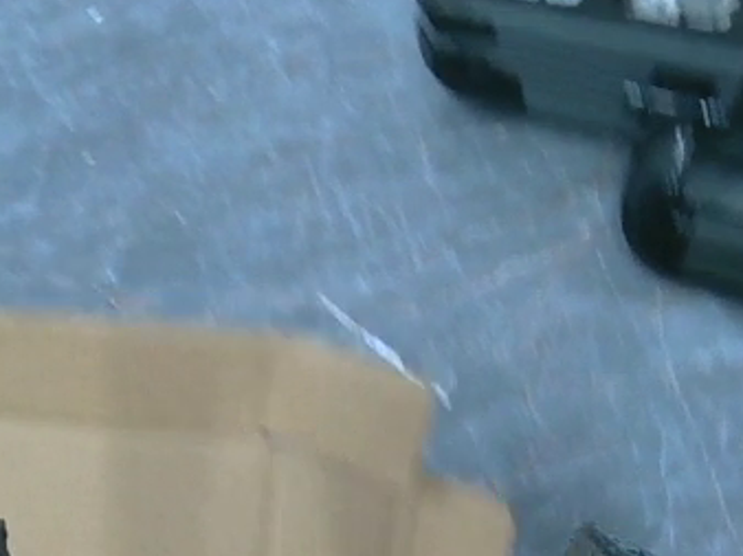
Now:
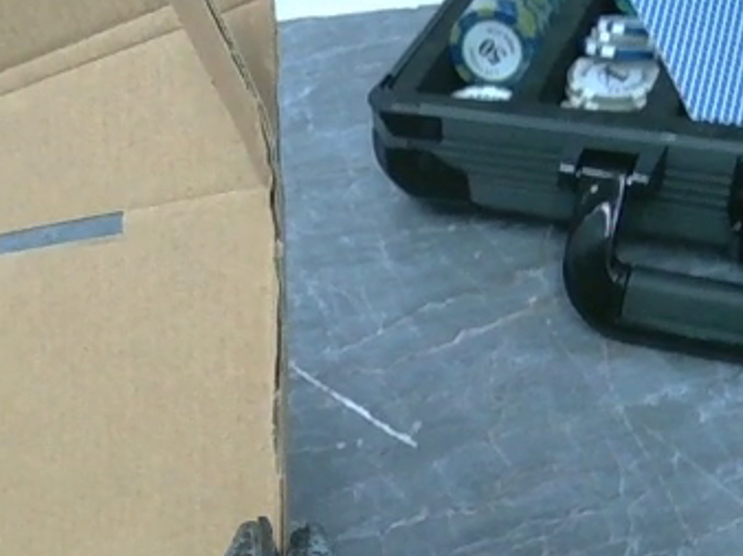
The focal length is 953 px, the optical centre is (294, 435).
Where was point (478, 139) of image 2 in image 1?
[536, 49]
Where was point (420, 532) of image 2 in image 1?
hidden
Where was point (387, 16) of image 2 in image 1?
out of view
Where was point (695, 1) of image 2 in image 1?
out of view
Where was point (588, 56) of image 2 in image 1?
out of view
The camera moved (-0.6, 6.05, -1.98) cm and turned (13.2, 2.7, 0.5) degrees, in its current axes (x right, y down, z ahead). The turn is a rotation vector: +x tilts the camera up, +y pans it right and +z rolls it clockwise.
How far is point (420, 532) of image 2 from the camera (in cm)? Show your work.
Match in image 1: hidden, so can't triangulate
Depth by eye ≈ 32.5 cm
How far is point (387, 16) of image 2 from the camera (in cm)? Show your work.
Match in image 1: out of view, so can't triangulate
Depth by eye ≈ 55.5 cm
